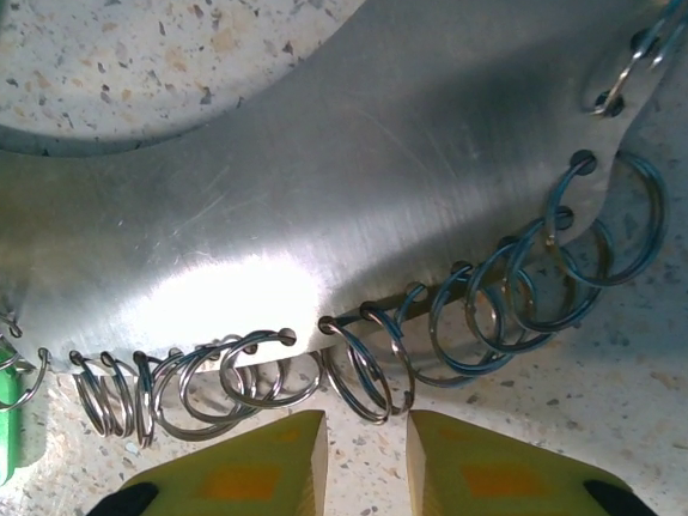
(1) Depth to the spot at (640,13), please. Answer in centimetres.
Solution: 7.4
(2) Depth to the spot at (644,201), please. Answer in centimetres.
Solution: 8.1
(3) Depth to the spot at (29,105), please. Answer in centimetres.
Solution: 10.8
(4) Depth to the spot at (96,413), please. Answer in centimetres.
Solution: 12.7
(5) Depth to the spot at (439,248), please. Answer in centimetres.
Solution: 9.3
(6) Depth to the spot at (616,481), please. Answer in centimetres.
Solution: 6.2
